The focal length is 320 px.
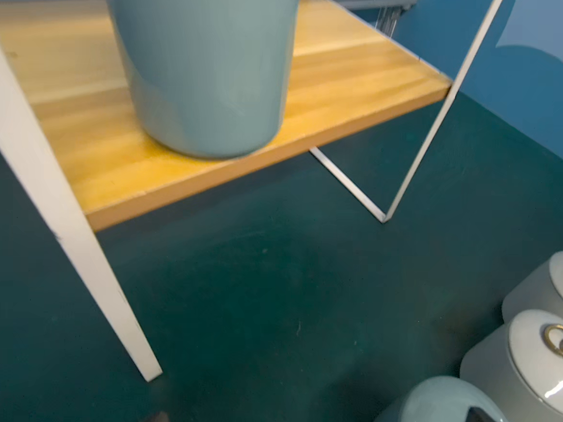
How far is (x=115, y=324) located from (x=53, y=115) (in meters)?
0.103

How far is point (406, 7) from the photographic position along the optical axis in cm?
70.4

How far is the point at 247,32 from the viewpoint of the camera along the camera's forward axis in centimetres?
11.9

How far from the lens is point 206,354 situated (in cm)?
25.8

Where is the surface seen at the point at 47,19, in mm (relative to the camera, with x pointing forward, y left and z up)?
(232, 148, 115)

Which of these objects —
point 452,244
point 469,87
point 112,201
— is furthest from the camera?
point 469,87

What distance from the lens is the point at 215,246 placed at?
32.0cm

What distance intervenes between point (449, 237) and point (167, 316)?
1.015ft

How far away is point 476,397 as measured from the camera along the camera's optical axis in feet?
0.590

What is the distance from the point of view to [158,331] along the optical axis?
0.873 ft

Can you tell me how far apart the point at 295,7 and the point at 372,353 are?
24.8 centimetres

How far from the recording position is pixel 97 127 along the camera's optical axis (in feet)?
0.552

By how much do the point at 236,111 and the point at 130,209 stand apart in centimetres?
6.0

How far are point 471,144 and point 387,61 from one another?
319 mm

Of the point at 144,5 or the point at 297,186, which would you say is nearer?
the point at 144,5

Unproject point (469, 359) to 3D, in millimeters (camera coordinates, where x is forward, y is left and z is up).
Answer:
(258, -162, -120)

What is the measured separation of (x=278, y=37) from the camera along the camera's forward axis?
129 millimetres

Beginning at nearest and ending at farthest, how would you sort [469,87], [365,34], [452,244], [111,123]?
[111,123], [365,34], [452,244], [469,87]

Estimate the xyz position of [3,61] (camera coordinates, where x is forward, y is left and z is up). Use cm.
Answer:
(9.2, 6.9, 3.5)

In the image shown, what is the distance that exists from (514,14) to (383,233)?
1.690 feet

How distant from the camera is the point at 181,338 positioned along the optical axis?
0.867 ft

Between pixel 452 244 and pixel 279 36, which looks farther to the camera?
pixel 452 244
